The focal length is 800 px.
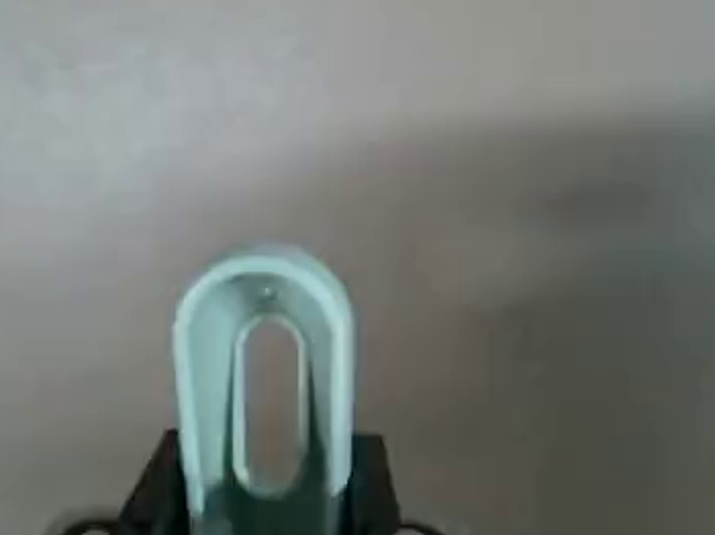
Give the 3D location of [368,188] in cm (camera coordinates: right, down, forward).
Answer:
(0.4, -2.9, 28.8)

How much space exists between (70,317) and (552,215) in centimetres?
18.3

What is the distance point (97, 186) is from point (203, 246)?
0.149 ft

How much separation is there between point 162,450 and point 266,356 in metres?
0.155

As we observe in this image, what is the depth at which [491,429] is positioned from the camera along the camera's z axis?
11.87 inches

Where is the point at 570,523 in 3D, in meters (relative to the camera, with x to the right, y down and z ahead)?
(0.080, 0.096, 0.307)

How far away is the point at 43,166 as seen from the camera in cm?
28.8

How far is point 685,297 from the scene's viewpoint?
29.2 centimetres

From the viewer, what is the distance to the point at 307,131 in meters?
0.285

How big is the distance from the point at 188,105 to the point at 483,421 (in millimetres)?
160

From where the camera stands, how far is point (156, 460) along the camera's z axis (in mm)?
137

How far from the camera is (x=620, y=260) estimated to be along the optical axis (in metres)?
0.291

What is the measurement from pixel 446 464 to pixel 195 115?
0.160 meters

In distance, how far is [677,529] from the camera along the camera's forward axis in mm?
307

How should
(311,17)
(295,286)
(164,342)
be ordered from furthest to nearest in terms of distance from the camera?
(164,342), (311,17), (295,286)

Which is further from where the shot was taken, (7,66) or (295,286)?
(7,66)

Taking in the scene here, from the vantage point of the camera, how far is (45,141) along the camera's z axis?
0.287 meters

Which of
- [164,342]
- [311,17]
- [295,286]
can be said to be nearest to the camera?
[295,286]

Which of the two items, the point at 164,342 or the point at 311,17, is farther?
the point at 164,342

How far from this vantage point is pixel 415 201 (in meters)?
0.288

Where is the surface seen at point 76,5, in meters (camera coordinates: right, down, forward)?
(-0.102, -0.096, 0.278)

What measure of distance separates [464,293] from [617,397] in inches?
2.69
